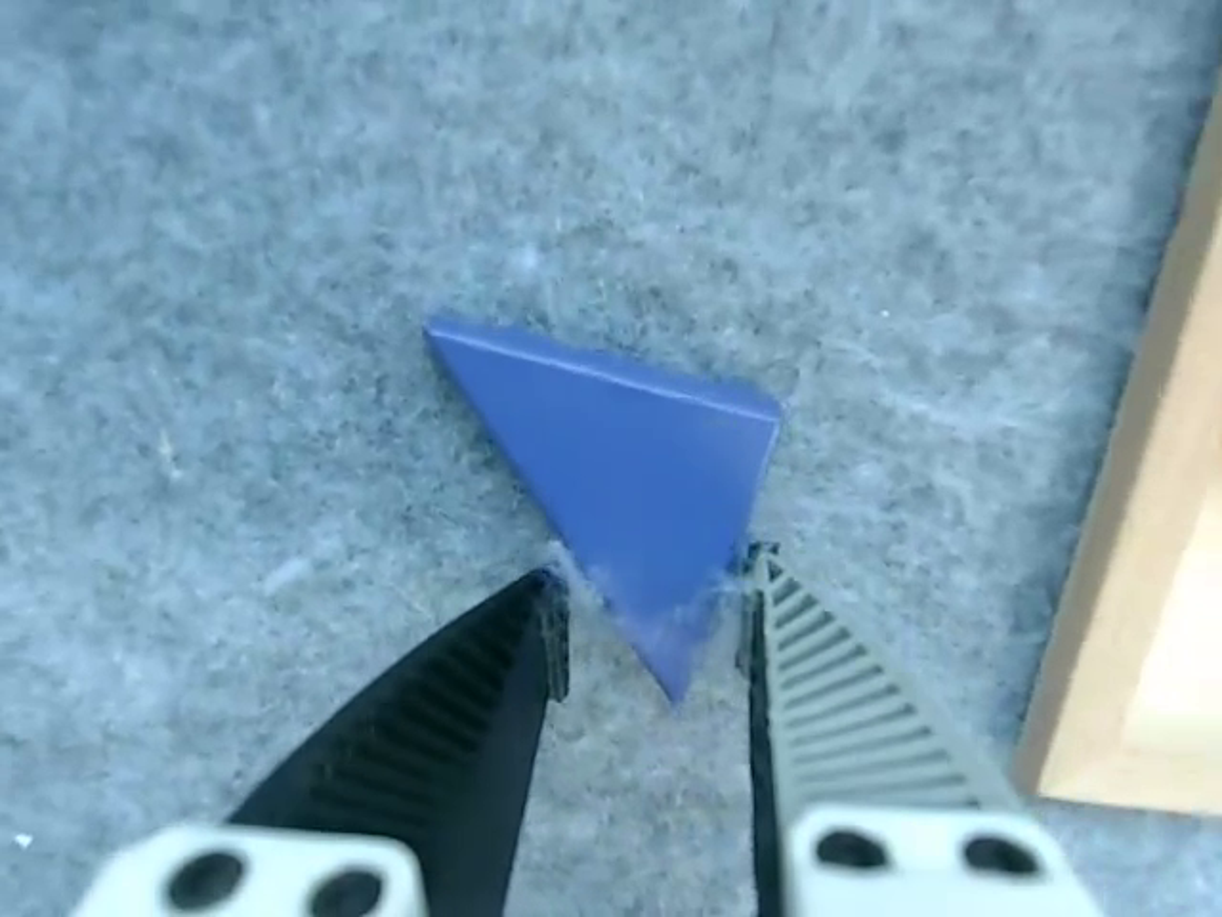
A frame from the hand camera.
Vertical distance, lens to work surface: 11 cm
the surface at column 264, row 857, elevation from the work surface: 5 cm
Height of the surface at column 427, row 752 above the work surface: 3 cm
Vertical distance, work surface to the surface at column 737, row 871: 0 cm
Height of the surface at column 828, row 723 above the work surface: 3 cm
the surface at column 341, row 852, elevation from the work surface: 5 cm
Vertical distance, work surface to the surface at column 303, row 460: 0 cm
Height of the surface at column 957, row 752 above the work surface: 4 cm
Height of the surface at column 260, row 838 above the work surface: 5 cm
